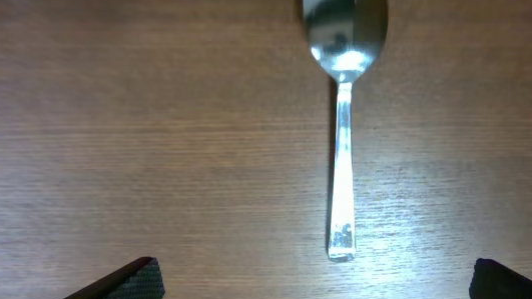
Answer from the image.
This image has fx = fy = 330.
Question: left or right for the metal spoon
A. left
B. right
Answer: B

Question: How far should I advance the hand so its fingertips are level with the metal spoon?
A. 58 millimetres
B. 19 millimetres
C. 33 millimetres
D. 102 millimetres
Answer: D

